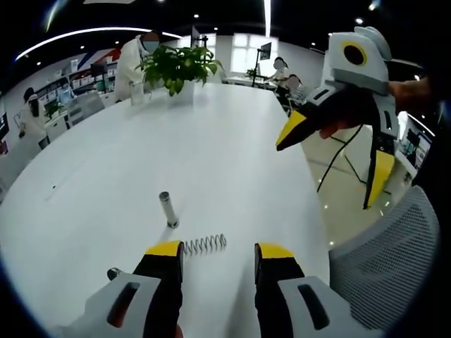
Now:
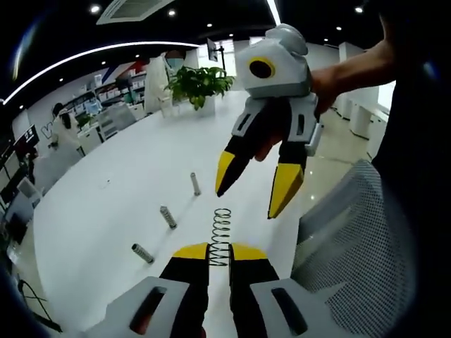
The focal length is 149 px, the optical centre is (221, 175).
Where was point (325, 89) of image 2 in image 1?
moved
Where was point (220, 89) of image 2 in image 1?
[203, 75]
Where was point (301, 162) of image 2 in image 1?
moved
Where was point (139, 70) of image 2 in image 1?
[116, 57]
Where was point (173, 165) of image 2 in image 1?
[135, 168]
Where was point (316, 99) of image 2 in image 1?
moved
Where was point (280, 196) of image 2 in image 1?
moved
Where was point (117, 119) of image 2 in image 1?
[86, 107]
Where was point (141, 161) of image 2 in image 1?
[94, 160]
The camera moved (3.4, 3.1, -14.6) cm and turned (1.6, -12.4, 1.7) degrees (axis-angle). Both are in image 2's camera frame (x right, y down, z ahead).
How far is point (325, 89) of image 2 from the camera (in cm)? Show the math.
Same point in image 1: it moved, so can't triangulate
Depth ≈ 14.1 cm
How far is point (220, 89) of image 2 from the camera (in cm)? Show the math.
Same point in image 1: (203, 75)
Lens distortion: too large to triangulate
Depth ≈ 76.5 cm
